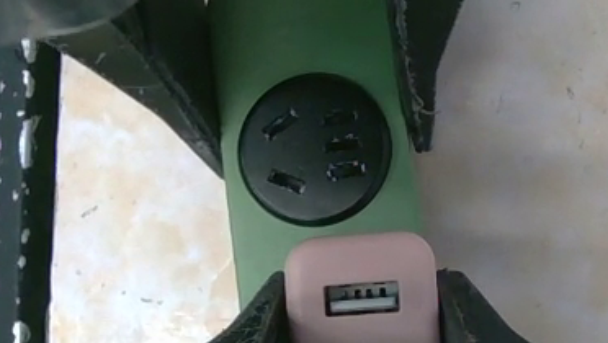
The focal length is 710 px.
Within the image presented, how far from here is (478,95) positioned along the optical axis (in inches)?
7.71

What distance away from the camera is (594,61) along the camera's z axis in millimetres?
188

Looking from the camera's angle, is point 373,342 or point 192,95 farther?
point 192,95

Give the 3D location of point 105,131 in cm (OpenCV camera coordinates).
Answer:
(-5.8, -1.2, 22.1)

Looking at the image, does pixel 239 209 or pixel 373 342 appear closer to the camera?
pixel 373 342

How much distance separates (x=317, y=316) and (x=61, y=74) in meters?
0.140

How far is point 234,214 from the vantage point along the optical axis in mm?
176

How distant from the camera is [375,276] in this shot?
0.386 feet

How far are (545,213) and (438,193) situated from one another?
0.100 ft

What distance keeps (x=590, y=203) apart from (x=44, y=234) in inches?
6.42

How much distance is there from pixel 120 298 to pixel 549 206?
5.15 inches

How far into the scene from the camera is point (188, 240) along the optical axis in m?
0.217

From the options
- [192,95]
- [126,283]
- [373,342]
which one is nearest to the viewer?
[373,342]

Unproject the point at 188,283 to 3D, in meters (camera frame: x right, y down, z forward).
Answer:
(-0.034, 0.034, 0.217)

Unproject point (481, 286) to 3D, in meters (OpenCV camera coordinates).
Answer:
(0.051, 0.033, 0.197)

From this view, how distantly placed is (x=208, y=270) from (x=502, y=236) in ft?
0.286

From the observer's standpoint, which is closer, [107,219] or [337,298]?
[337,298]

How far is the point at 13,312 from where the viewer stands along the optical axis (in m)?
0.229

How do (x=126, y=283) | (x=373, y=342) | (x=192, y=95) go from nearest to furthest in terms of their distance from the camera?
(x=373, y=342) → (x=192, y=95) → (x=126, y=283)

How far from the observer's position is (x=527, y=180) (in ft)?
0.635

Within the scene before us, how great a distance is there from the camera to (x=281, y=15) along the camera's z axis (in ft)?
0.575

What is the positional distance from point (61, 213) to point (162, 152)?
0.037m

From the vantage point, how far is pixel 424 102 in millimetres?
162
